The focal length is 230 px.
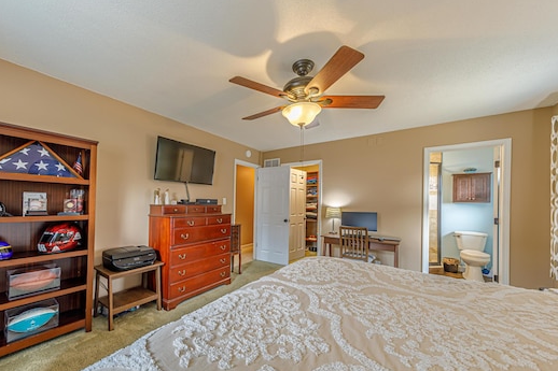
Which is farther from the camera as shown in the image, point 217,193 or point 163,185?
point 217,193

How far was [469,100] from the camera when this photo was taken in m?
2.98

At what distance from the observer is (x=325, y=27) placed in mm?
1695

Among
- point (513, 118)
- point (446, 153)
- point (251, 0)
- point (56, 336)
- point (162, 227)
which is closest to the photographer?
point (251, 0)

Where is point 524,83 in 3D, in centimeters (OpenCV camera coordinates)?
(240, -100, 261)

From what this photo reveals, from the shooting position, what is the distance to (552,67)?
7.65 feet

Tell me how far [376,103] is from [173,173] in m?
2.61

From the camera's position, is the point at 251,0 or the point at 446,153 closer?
the point at 251,0

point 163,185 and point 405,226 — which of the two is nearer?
point 163,185

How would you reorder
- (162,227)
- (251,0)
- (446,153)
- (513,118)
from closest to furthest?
1. (251,0)
2. (162,227)
3. (513,118)
4. (446,153)

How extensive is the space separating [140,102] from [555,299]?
3.96 m

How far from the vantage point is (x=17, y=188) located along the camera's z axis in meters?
1.80

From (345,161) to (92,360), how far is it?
4322 mm

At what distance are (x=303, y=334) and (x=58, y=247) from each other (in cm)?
231

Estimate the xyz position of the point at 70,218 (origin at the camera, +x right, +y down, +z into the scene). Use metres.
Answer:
(-1.95, 0.31, 1.87)

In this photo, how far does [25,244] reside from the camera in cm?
180

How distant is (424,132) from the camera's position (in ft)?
12.6

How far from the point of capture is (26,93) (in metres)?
1.94

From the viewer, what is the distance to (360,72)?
2262 mm

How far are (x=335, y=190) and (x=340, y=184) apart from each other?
0.16 meters

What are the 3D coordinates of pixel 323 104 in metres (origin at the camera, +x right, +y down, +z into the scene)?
(0.37, -0.71, 2.14)

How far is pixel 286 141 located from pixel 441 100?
2.41 metres

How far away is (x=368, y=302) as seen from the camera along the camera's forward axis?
1.26 metres
